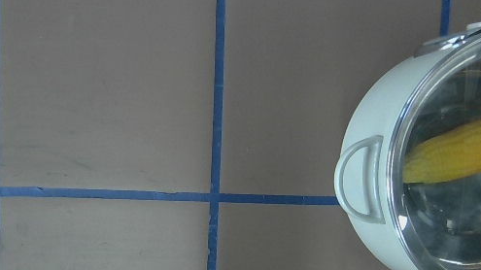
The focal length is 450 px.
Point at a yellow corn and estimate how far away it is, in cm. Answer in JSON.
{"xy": [475, 148], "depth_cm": 39.9}
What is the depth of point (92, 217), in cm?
49.2
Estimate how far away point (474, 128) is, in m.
0.406
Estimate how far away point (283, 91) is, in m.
0.486
